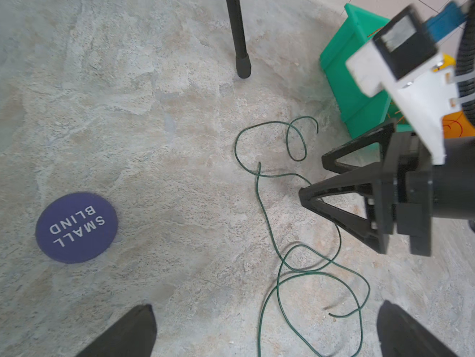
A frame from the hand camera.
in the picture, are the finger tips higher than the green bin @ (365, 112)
No
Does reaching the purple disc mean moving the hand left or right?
Left
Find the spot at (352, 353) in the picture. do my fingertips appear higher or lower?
Higher
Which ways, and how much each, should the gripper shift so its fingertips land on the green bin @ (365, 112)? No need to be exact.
Right: 13cm, then up: 1cm, then forward: 26cm
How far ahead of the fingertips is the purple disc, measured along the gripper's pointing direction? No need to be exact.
8cm
